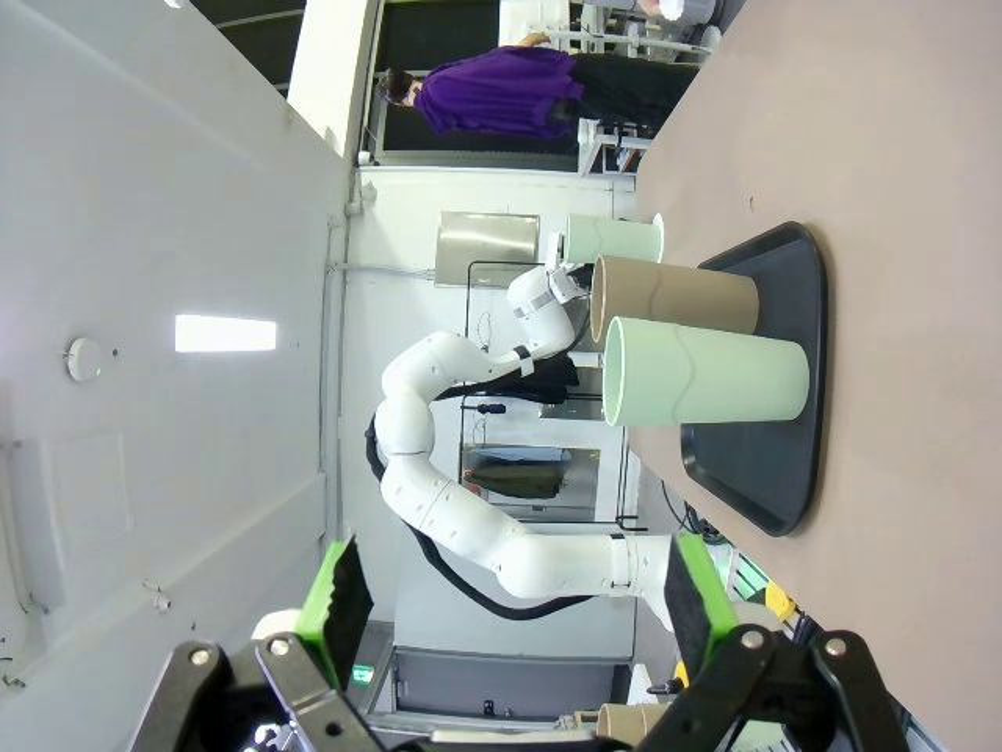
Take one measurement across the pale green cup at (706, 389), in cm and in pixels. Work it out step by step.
Real size: about 7.1 cm
Opposite edges: (706, 329), (706, 422)
Size in pixels = 422 - 329 = 93 px
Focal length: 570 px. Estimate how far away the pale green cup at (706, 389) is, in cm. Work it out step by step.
Depth = focal length * real size / size in pixels = 570 * 7.1 / 93 = 43.5 cm
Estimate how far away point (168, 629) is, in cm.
211.4
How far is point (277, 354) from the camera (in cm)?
343.0
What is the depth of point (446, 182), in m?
4.50
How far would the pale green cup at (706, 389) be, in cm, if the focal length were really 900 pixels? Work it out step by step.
Depth = focal length * real size / size in pixels = 900 * 7.1 / 93 = 68.7 cm
